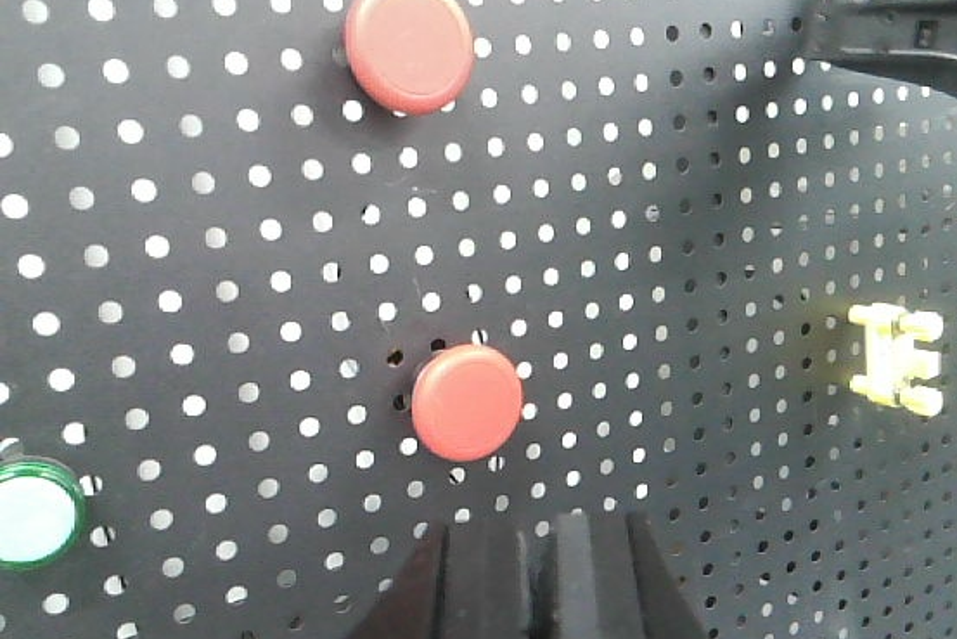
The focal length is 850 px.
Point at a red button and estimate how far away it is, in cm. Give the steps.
Pixel: (409, 38)
Endpoints: (346, 46), (471, 46)
Apparent size = 471 − 346 = 125 px
Real size ≈ 3.7 cm
Depth = focal length × real size / apparent size = 850 × 3.7 / 125 = 25.2 cm
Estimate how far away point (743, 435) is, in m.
0.367
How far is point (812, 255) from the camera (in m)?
0.371
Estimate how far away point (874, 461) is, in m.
0.414
